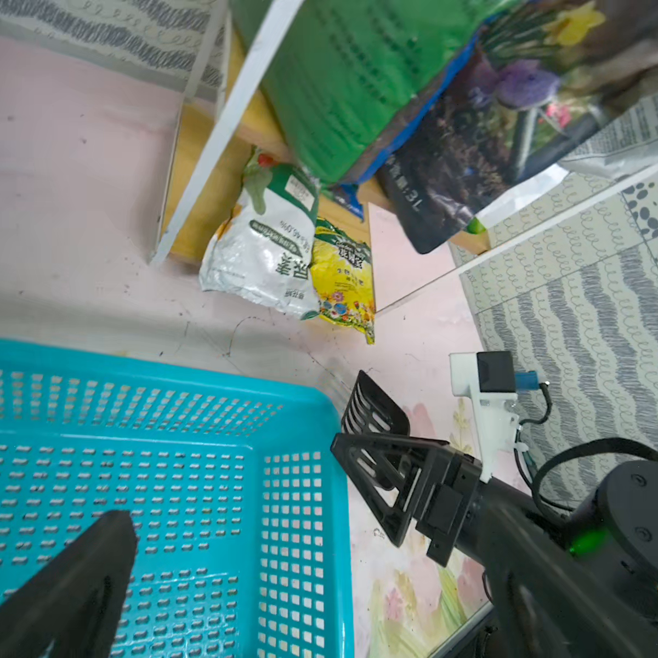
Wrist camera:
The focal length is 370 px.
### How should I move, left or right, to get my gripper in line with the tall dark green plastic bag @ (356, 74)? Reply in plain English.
From what I can see, right.

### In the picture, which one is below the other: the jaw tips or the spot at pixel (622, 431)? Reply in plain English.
The jaw tips appear below the spot at pixel (622, 431) in the picture.

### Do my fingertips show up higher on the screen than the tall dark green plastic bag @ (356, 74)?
No.

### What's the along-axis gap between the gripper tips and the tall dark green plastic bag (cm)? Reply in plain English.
I'd say 16.8 centimeters.

